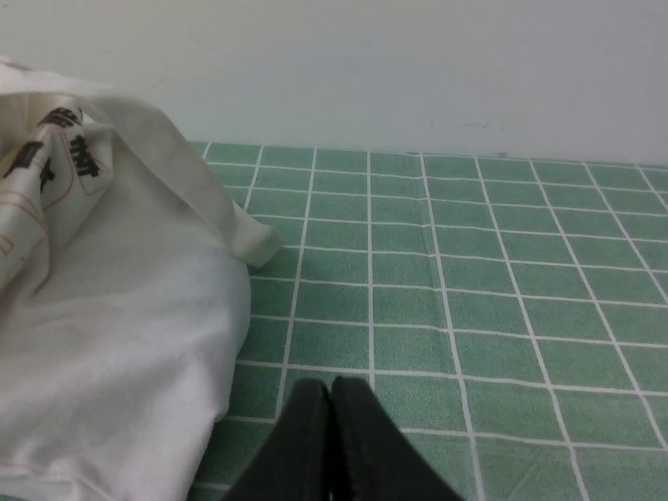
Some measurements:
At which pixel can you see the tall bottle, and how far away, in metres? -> not in the image
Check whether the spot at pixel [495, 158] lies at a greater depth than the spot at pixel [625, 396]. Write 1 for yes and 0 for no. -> 1
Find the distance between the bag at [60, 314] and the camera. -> 0.268 metres
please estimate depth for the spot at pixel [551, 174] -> 0.550 metres
